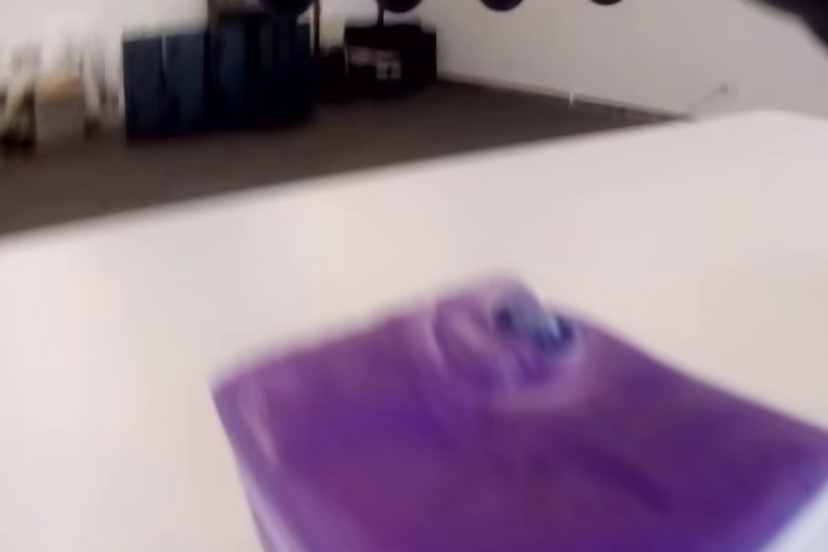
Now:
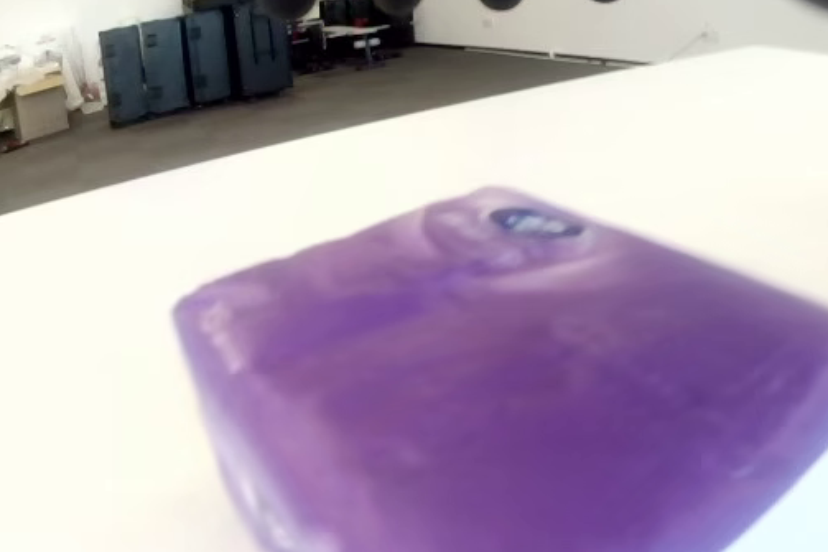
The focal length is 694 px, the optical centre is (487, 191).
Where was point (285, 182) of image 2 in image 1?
[297, 226]
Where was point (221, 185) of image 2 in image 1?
[235, 224]
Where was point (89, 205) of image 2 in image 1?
[106, 232]
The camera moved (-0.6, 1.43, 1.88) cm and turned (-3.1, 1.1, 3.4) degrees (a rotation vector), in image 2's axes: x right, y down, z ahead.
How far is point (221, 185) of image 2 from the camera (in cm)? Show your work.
Same point in image 1: (235, 224)
Lens distortion: too large to triangulate
Depth ≈ 47.7 cm
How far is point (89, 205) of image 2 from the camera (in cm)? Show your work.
Same point in image 1: (106, 232)
Lens distortion: too large to triangulate
Depth ≈ 45.2 cm
